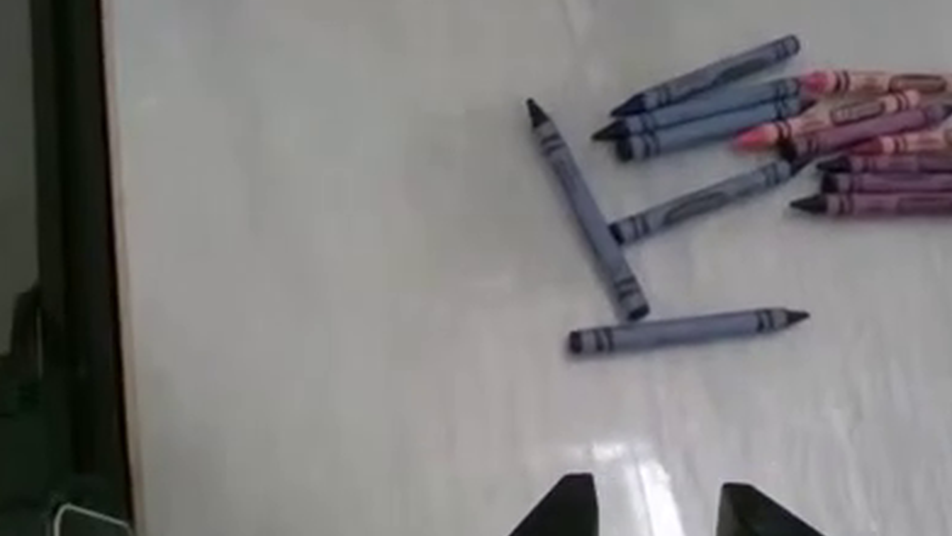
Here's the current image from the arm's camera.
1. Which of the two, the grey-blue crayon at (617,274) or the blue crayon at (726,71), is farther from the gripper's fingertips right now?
The blue crayon.
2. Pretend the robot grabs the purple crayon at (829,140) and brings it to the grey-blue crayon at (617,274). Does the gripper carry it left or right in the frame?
Left.
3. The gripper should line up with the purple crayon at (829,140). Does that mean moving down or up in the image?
Up.
